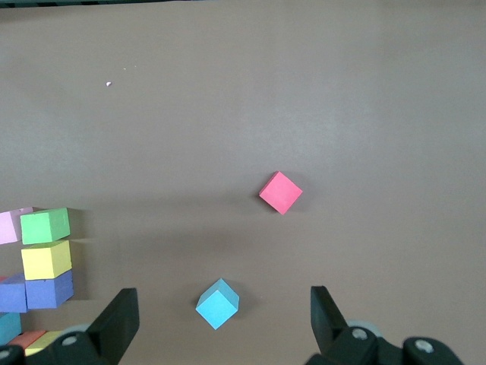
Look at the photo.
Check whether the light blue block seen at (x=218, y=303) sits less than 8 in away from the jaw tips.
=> No
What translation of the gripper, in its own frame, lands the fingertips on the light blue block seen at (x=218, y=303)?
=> 1.5 in to the left, 8.7 in down and 15.2 in forward
